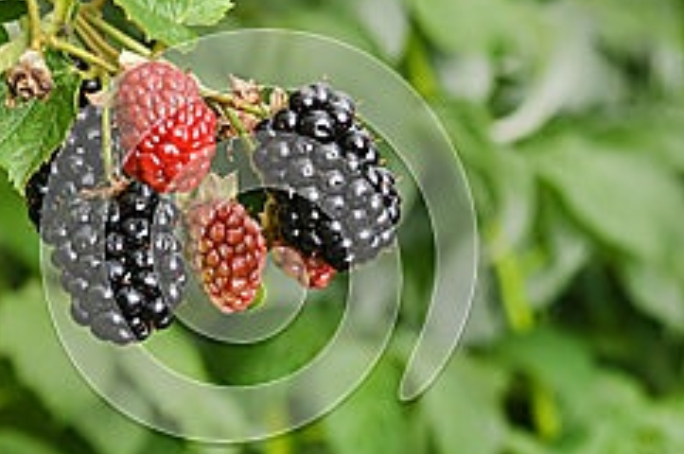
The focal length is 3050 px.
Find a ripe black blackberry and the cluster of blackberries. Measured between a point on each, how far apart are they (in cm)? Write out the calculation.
Ripe black blackberry: pixel (109, 239), depth ≈ 43.8 cm
Cluster of blackberries: pixel (208, 234), depth ≈ 44.5 cm
Offset in the image plane ≈ 1.4 cm
Depth offset = 44.5 - 43.8 = 0.7 cm
Distance = √(offset in the image plane² + depth offset²) = √(1.4² + 0.7²) = 1.6 cm
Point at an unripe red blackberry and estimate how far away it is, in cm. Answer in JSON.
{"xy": [163, 126], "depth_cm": 42.8}
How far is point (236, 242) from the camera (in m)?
0.442
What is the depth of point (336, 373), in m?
0.491
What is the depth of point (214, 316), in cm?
46.4
